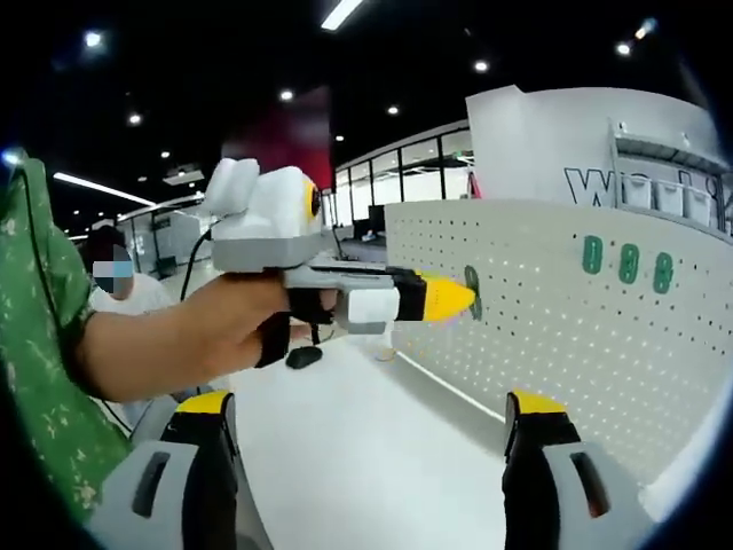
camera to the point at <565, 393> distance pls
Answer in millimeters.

236 millimeters

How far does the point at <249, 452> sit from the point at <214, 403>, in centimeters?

36.4 centimeters

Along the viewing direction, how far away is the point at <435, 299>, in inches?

6.0 inches

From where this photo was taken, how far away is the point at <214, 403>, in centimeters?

8.0 centimeters

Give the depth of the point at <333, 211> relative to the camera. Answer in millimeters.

5414 millimeters

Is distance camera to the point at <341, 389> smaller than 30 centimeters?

no

